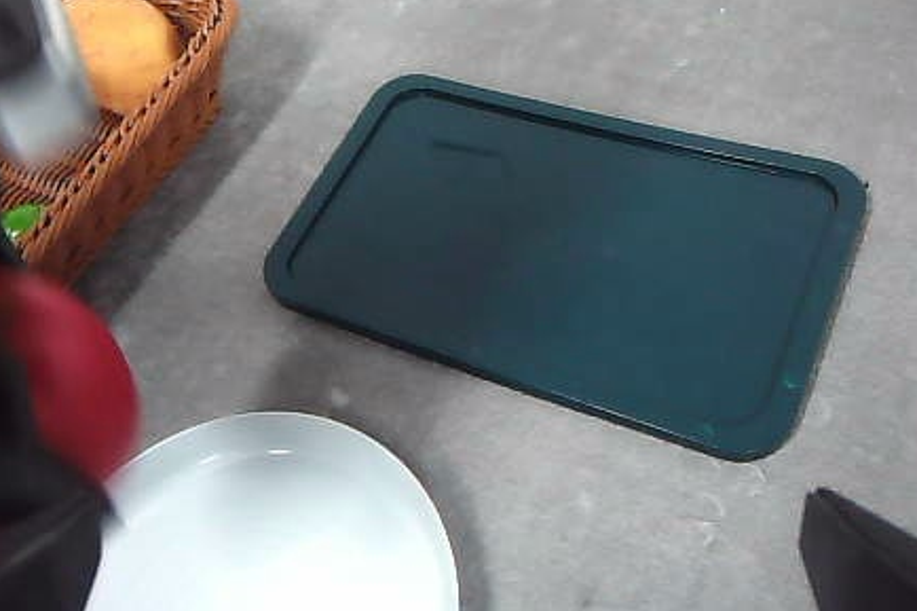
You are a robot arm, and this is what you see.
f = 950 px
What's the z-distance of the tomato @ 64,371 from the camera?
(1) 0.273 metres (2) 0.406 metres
1
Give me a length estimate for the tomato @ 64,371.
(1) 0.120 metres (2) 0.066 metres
2
